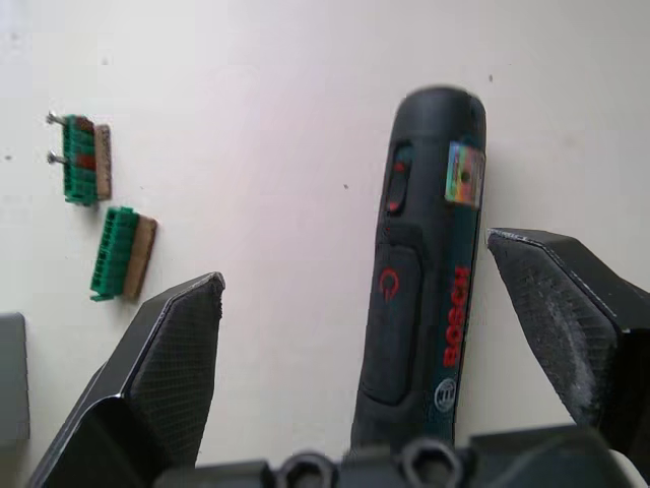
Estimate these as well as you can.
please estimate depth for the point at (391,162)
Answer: 14.9 centimeters
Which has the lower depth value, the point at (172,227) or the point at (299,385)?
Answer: the point at (299,385)
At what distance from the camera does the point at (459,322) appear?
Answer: 14.2 centimeters
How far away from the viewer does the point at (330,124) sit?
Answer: 18.6 centimeters
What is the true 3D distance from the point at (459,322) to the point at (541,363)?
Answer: 6.2 centimeters
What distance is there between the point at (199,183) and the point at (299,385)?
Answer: 11.2 centimeters
